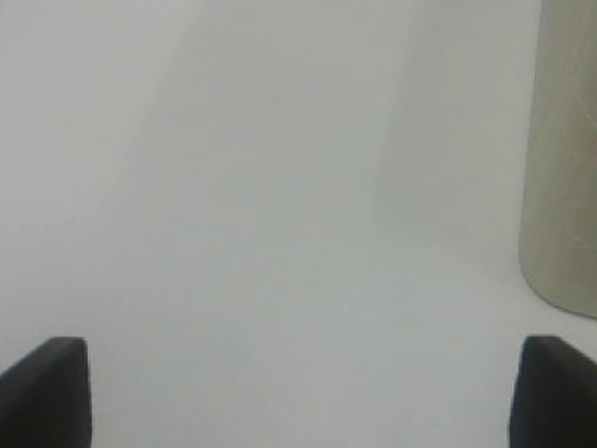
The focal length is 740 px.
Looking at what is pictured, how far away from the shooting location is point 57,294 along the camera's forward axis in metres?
0.41

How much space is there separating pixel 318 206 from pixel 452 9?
0.23 metres

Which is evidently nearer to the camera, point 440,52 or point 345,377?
point 345,377

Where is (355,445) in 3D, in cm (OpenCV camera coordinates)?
(2.8, 10.8, 36.7)

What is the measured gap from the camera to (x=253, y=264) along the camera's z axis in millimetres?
425

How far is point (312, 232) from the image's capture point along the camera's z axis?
1.446 feet

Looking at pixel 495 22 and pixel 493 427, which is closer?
pixel 493 427

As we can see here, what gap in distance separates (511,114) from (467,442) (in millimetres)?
238

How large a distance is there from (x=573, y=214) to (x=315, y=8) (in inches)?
11.35

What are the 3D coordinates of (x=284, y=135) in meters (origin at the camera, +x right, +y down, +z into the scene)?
(-0.009, -0.058, 0.486)

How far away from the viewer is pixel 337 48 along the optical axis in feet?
1.77

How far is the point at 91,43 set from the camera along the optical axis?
1.732ft

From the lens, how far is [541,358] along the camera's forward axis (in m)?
0.11

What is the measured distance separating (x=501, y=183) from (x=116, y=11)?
30.6 cm

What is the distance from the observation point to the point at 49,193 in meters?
0.45

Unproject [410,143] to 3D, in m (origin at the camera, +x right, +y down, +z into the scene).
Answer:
(0.074, -0.054, 0.489)

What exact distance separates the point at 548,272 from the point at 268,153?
185mm

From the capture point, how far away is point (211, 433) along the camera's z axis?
36.6 cm

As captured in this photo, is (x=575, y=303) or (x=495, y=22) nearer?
(x=575, y=303)

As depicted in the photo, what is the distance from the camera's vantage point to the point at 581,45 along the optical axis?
0.34 metres

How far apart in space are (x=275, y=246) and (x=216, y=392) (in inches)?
3.72
